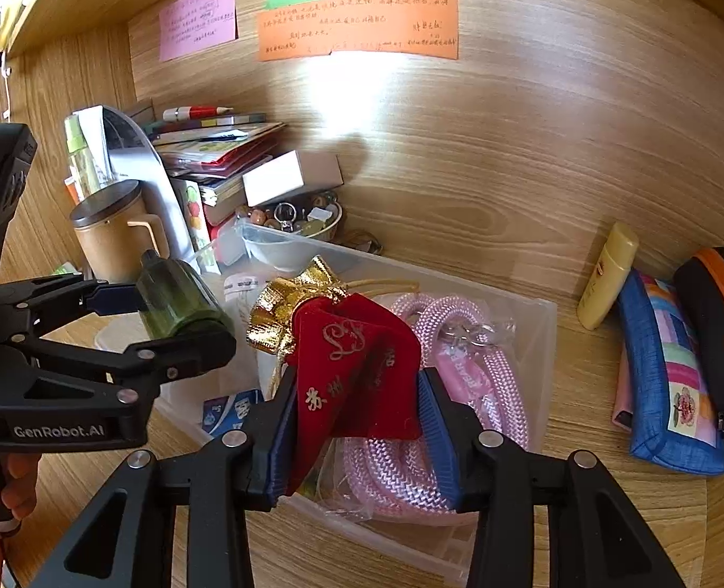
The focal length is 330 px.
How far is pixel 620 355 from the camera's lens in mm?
236

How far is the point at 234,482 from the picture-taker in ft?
0.20

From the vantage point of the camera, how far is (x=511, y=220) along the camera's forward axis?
28.7cm

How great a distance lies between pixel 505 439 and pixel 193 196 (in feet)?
1.04

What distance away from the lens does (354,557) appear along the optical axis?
0.451 ft

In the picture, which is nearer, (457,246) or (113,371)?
(113,371)

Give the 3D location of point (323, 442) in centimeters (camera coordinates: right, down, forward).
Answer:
(-1.1, 4.5, 9.2)

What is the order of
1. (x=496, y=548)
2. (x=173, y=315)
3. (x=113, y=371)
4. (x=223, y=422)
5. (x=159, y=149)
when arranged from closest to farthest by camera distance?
1. (x=496, y=548)
2. (x=113, y=371)
3. (x=173, y=315)
4. (x=223, y=422)
5. (x=159, y=149)

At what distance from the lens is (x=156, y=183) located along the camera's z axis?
0.27 meters

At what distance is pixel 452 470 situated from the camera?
0.07 m

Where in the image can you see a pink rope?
(468,337)

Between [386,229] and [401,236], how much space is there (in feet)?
0.06

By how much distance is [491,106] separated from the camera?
233mm

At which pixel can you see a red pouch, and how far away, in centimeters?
(356, 368), 10.7 centimeters

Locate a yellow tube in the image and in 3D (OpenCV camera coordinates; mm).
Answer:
(608, 274), at (214, -18, 225)

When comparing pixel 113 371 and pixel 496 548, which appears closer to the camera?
pixel 496 548

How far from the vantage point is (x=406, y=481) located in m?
0.10

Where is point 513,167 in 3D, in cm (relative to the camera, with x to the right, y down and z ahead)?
(13.7, -11.4, 25.7)

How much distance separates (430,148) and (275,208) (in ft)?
0.52

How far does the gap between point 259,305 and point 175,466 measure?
0.257 feet
